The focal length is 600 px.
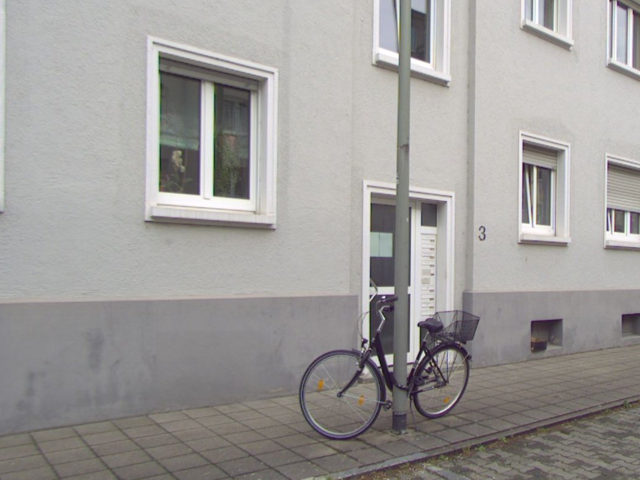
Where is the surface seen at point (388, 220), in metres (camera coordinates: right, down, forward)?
(0.88, -0.24, 7.63)

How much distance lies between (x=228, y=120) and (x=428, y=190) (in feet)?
8.82

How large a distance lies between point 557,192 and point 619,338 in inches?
112

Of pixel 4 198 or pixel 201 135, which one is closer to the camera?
pixel 4 198

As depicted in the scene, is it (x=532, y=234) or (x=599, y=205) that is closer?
(x=532, y=234)

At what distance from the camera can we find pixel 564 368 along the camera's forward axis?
25.5 ft

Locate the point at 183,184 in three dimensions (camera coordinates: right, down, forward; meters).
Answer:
(-1.34, -0.53, 6.33)

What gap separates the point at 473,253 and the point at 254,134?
11.2ft

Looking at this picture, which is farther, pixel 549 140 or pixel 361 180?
pixel 549 140

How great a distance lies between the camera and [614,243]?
989cm

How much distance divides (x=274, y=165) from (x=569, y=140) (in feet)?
17.7

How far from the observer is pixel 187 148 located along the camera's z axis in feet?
21.6

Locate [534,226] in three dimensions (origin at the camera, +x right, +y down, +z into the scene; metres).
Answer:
(3.37, -0.22, 9.08)

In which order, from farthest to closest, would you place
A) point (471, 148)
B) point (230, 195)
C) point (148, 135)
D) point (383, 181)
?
1. point (471, 148)
2. point (383, 181)
3. point (230, 195)
4. point (148, 135)

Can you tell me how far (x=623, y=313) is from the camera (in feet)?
32.8

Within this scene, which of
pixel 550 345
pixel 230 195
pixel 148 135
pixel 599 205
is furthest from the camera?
pixel 599 205

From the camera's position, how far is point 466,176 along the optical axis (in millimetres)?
8178

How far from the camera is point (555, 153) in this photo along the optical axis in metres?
9.30

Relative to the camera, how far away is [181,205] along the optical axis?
6144 mm

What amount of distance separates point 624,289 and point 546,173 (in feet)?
8.45

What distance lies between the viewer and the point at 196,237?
19.6 ft

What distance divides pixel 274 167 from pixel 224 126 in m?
0.78

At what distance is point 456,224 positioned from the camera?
8.07 metres
